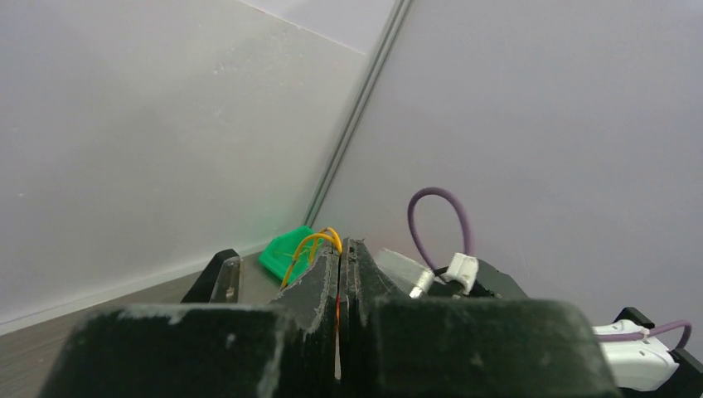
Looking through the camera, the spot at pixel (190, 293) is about 26 inches away.
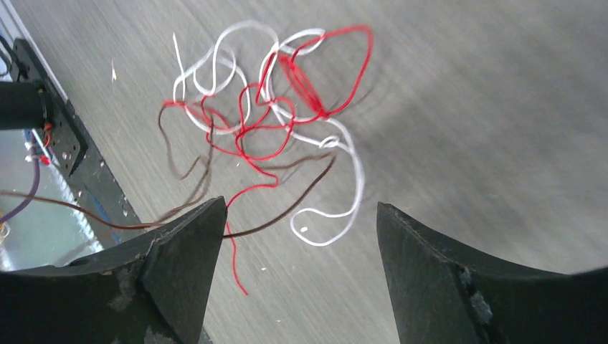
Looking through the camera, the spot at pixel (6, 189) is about 22 inches away.
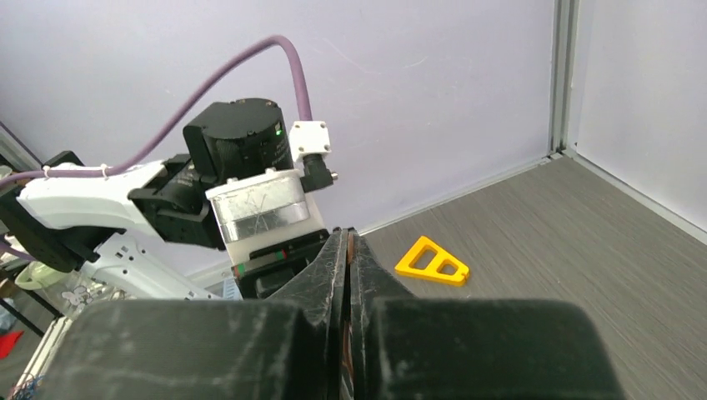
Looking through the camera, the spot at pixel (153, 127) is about 26 inches away.
